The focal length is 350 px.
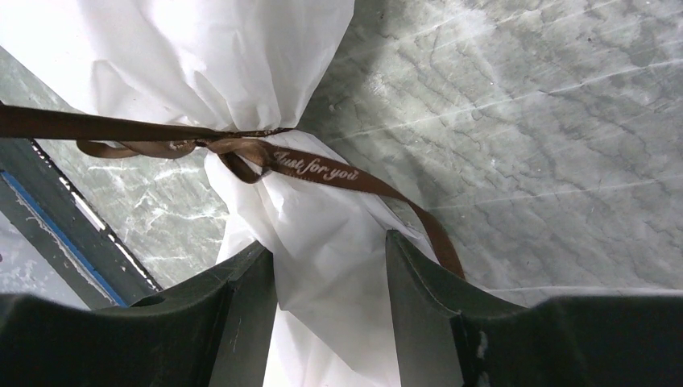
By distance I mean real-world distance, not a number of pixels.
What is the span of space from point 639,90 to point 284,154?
0.11 m

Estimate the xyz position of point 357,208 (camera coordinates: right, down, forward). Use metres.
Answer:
(0.003, 0.006, 0.130)

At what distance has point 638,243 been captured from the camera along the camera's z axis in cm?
11.3

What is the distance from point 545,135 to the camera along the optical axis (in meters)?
0.11

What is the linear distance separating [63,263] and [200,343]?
326 mm

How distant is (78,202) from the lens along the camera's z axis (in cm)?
25.5

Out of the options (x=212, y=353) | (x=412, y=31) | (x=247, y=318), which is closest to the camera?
(x=212, y=353)

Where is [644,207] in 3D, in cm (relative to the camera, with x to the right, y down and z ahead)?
(9.3, 0.5, 10.8)

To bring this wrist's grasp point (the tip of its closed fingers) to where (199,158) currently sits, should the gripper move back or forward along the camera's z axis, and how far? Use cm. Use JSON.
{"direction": "forward", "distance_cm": 3.2}

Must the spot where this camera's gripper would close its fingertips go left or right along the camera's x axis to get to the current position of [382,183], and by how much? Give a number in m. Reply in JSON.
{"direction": "right", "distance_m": 0.019}

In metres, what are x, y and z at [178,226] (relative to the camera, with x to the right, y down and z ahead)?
(-0.105, 0.022, 0.216)

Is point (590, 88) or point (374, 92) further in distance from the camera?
point (374, 92)

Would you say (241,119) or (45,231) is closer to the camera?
(241,119)

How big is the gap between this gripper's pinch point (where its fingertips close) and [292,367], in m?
0.06

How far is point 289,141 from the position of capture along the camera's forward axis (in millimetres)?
123

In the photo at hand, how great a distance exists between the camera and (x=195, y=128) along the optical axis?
110 millimetres

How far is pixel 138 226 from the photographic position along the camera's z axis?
0.774 feet

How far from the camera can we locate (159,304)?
0.224ft

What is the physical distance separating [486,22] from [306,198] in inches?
3.16

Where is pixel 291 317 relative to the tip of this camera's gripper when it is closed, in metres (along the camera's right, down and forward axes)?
(-0.019, 0.035, 0.001)

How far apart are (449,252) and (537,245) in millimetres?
32

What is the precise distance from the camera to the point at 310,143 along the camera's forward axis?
127mm

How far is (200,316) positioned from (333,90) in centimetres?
9.7

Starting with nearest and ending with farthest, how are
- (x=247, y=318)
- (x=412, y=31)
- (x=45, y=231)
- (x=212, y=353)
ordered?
(x=212, y=353)
(x=247, y=318)
(x=412, y=31)
(x=45, y=231)

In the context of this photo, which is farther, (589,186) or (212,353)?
(589,186)

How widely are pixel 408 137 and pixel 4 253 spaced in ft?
1.47

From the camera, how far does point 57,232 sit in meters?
0.28
